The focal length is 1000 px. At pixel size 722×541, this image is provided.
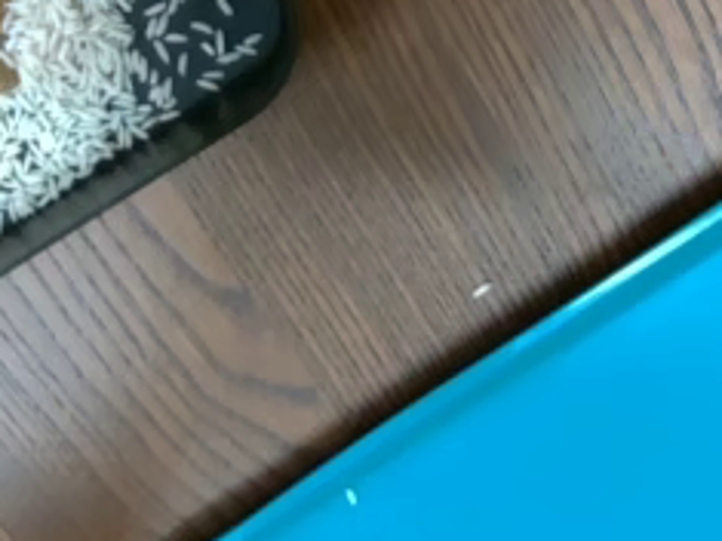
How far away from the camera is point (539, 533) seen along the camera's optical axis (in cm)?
32.5

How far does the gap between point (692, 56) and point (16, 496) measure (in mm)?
256

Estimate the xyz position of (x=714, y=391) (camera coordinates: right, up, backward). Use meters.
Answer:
(0.112, -0.038, -0.307)

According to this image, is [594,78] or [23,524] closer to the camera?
[594,78]

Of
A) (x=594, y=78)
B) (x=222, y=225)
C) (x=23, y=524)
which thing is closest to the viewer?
(x=594, y=78)

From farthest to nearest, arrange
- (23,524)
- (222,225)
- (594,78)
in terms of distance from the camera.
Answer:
1. (23,524)
2. (222,225)
3. (594,78)

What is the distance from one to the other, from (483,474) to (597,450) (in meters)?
0.038

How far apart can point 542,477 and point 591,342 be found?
0.049 metres

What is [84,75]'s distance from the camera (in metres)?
0.290

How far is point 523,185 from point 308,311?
76 mm

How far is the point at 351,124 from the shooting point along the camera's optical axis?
293 millimetres

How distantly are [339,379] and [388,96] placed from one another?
0.293 feet

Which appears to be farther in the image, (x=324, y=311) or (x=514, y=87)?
(x=324, y=311)

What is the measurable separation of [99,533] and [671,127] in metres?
0.227

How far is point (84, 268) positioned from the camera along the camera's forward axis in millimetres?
312

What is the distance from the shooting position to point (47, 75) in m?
0.289

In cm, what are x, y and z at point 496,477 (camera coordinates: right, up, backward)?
(4.4, -6.8, -32.1)

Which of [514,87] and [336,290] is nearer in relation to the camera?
[514,87]

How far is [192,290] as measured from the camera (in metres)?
0.312

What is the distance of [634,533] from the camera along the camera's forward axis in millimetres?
323

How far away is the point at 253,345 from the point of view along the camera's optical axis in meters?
0.316

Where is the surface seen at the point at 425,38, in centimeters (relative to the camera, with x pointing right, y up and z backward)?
(1.9, 6.5, -28.5)

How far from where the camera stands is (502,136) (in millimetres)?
291
